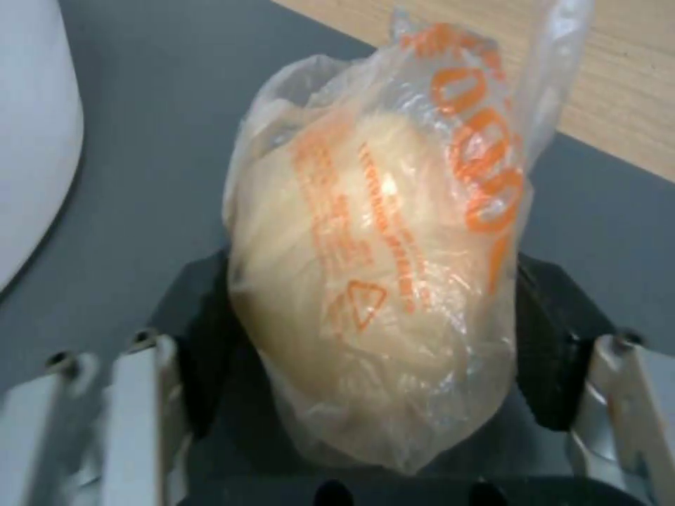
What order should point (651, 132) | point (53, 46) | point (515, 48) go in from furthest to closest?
point (515, 48) > point (651, 132) > point (53, 46)

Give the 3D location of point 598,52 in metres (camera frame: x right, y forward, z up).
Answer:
(0.160, 0.208, 0.094)

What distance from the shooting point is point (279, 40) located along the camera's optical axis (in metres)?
0.181

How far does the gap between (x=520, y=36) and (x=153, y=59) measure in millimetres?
214

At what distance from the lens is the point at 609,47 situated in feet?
0.699

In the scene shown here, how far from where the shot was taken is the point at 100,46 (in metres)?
0.168

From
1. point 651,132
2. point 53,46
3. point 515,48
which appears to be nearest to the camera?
point 53,46

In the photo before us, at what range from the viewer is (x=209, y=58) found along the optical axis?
16.9 centimetres

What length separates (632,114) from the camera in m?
0.178

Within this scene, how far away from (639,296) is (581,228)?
0.083ft

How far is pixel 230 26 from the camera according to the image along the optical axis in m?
0.184

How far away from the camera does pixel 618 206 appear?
5.49 inches

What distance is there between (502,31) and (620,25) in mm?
95

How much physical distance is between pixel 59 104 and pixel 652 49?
32.7 cm

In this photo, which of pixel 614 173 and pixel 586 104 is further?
pixel 586 104

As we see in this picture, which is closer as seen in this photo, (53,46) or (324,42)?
(53,46)

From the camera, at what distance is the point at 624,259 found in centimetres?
12.6

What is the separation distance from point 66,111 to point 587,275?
0.207 metres

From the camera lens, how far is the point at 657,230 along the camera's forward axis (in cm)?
13.5

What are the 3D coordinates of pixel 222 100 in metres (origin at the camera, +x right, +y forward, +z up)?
(-0.053, 0.156, 0.053)

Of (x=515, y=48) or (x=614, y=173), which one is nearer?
(x=614, y=173)

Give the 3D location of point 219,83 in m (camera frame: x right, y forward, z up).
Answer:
(-0.056, 0.161, 0.061)
